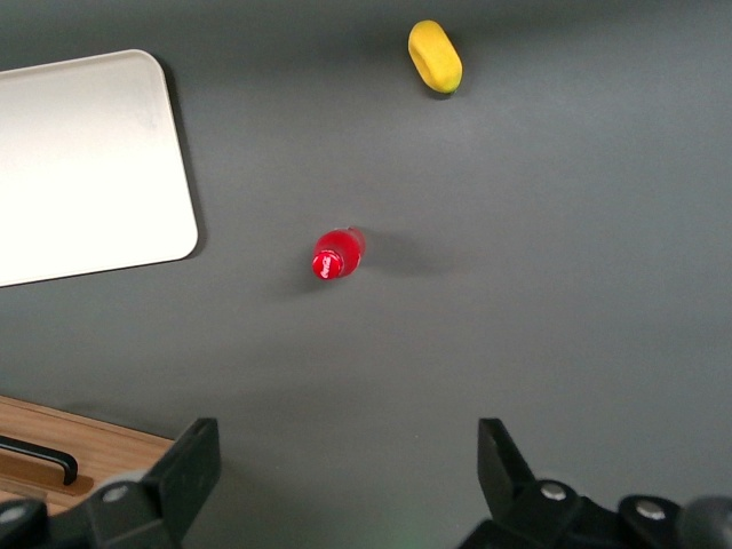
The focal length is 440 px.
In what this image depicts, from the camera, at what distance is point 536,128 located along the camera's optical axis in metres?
0.56

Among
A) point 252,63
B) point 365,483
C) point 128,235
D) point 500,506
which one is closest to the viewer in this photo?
point 500,506

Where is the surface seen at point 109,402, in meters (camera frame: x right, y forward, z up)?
(-0.378, 0.630, -0.183)

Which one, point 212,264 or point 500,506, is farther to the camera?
point 212,264

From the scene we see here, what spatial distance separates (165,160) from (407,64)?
33.5 cm

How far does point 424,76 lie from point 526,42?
0.14m

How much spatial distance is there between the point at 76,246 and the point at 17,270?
91 mm

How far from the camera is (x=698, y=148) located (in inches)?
22.20

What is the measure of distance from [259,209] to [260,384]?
246 mm

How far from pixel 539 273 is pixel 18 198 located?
70.3 centimetres

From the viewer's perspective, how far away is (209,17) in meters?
0.54

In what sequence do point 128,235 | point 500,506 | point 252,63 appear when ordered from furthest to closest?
point 128,235 → point 252,63 → point 500,506

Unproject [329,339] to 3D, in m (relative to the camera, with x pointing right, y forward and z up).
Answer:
(-0.057, 0.612, -0.089)

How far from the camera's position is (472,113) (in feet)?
1.83

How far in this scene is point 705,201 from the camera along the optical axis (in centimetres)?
57.6

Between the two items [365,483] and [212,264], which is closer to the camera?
[212,264]

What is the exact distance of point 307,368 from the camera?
620mm

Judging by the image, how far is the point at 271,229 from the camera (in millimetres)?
587

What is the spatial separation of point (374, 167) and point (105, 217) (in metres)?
0.36

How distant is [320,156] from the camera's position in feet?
1.87

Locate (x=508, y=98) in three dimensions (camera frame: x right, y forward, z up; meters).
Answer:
(0.174, 0.556, 0.224)

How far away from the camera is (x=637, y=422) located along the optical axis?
632 millimetres
